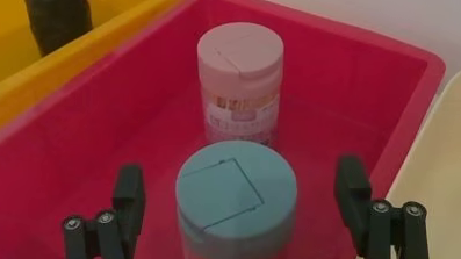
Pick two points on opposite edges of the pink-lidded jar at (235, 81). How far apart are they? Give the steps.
Physical span: about 4.5 cm
Endpoints: (200, 81), (282, 83)
Apparent span = sqrt((282 - 200)^2 + (83 - 81)^2) = 82 px
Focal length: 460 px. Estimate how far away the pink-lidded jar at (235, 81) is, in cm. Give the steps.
Distance from the camera = focal length * physical span / apparent span = 460 * 4.5 / 82 = 25.2 cm
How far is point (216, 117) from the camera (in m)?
0.26
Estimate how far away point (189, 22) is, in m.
0.32
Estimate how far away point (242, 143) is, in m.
0.20
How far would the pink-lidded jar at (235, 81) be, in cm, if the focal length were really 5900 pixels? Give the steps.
Distance from the camera = focal length * physical span / apparent span = 5900 * 4.5 / 82 = 323.8 cm
